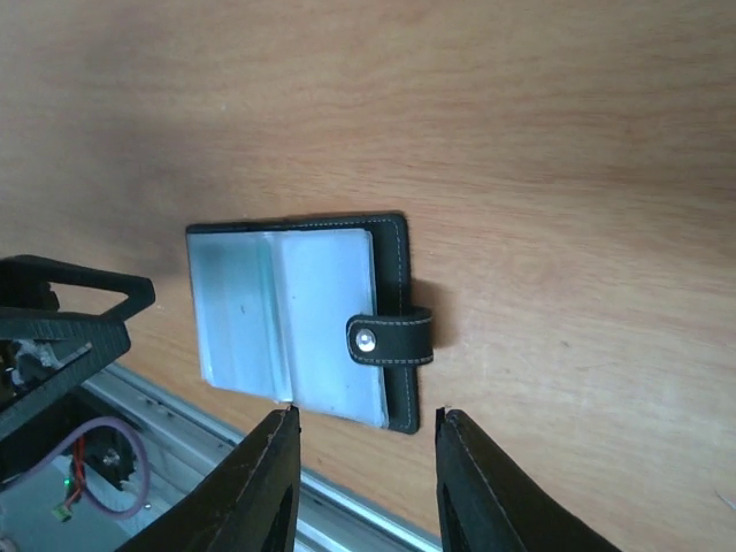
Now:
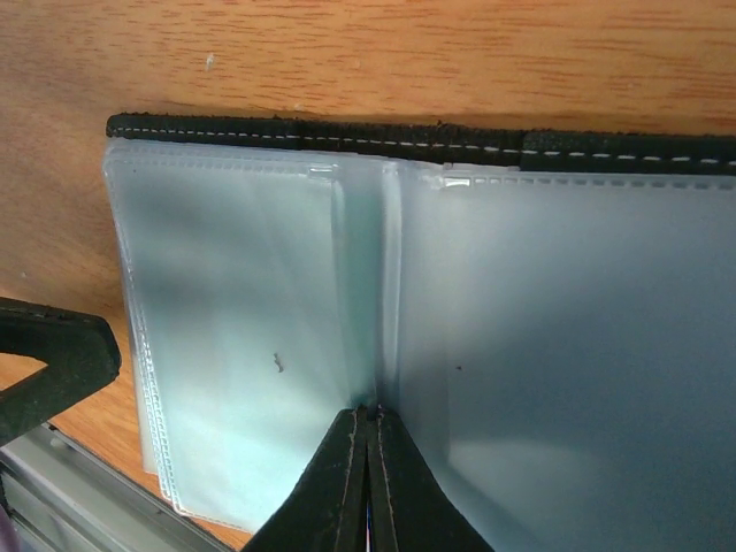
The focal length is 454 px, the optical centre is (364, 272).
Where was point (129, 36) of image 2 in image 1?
[216, 205]
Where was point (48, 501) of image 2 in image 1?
[158, 441]
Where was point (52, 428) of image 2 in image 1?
[160, 402]
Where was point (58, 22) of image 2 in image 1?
[188, 198]
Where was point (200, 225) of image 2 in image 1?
[240, 276]
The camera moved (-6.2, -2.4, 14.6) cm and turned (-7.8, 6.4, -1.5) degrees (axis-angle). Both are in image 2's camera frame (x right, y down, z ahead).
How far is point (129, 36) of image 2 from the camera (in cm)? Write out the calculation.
Match in image 1: (216, 205)
Lens distortion: small
With the camera's turn undone = (216, 205) rotated by (7.8, -6.4, 1.5) degrees = (154, 131)
Disparity in y = 131 − 36 = 95 px
Pixels from centre = 131 − 272 = -141 px
Depth = (focal length × move down − pixels from centre × move ahead) / disparity = (454 × (-2.4) − (-141) × 14.6) / 95 = (-1089.6 − (-2058.6)) / 95 = 969 / 95 = 10.2 cm
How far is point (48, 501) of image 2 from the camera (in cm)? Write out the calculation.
Match in image 1: (158, 441)
Lens distortion: small
With the camera's turn undone = (158, 441) rotated by (7.8, -6.4, 1.5) degrees = (100, 375)
Disparity in y = 375 − 501 = -126 px
Pixels from centre = 375 − 272 = 103 px
Depth = (focal length × move down − pixels from centre × move ahead) / disparity = (454 × (-2.4) − 103 × 14.6) / (-126) = (-1089.6 − 1503.8) / (-126) = -2593.4 / (-126) = 20.6 cm
